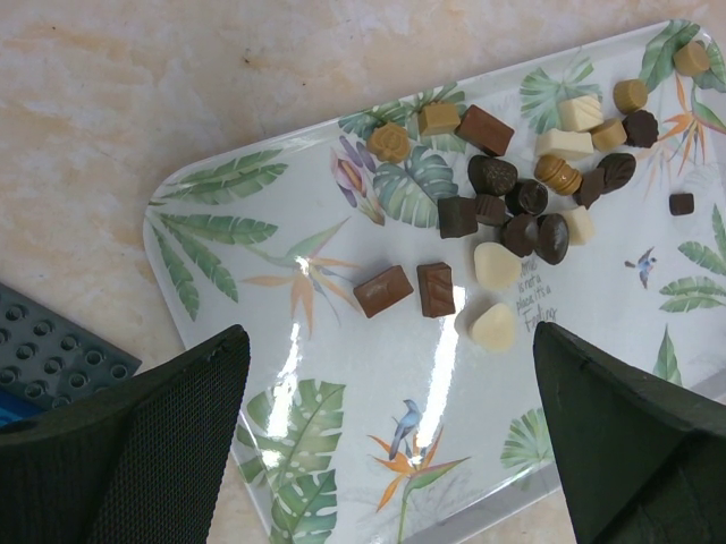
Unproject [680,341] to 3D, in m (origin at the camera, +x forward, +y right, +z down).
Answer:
(0.395, 0.267, 0.059)

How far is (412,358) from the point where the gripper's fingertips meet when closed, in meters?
0.199

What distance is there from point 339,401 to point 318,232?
115mm

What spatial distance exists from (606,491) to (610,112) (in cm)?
34.5

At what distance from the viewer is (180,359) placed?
11.3cm

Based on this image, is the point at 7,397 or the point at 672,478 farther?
the point at 7,397

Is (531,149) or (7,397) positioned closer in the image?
(7,397)

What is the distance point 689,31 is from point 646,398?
1.322 feet

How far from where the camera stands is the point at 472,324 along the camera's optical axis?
0.337 m

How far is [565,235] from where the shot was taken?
1.100 ft

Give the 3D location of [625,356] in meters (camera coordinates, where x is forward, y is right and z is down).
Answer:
(0.383, 0.212, 0.068)

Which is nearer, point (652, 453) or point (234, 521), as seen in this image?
point (652, 453)

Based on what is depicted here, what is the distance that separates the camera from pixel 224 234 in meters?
0.312

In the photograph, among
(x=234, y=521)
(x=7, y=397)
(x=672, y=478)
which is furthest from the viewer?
(x=234, y=521)

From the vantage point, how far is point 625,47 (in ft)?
1.189

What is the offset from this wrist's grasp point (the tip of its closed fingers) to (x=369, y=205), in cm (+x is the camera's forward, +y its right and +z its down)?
(18.0, -0.4, -6.4)

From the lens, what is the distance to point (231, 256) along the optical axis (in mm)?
314

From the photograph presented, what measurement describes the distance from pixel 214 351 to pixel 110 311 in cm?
21.7

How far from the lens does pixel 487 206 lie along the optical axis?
1.072 ft

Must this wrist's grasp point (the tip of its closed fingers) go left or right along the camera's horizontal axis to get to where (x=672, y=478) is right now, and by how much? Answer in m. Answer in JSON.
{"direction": "right", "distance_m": 0.040}

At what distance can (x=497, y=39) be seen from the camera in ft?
1.136

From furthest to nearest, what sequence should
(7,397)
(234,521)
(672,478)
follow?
(234,521)
(7,397)
(672,478)

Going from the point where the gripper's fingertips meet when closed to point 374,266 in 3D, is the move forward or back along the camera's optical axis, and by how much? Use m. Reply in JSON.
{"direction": "forward", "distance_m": 0.183}

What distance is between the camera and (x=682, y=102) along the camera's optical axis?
380 millimetres

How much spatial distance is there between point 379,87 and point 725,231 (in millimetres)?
320

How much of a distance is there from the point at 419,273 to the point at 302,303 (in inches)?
3.19

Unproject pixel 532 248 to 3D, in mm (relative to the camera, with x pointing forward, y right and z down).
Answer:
(335, 118, -16)
